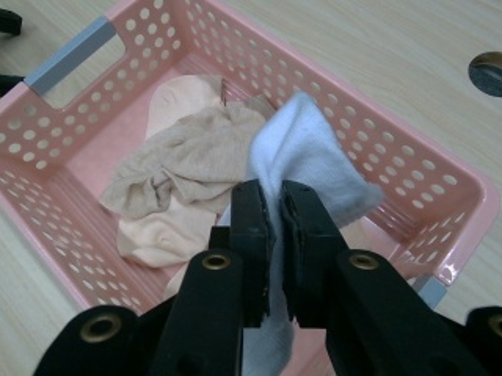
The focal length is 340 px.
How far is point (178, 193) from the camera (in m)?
0.288
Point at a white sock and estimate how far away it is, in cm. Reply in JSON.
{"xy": [306, 152], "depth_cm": 12.7}
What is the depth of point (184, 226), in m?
0.275
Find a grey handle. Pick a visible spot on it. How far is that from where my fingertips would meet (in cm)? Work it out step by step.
Where the fingertips would meet: pixel (268, 207), depth: about 11.2 cm
Grey handle: pixel (71, 54), depth: about 25.7 cm
Ahead = object depth - fingertip depth = 25.7 - 11.2 = 14.5 cm
Right of the fingertips: about -13.7 cm
Down from the fingertips: about -10.8 cm
Total distance = sqrt(ahead^2 + right^2 + down^2) = sqrt(14.5^2 + (-13.7)^2 + (-10.8)^2) = 22.7 cm
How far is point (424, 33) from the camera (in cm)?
32.7
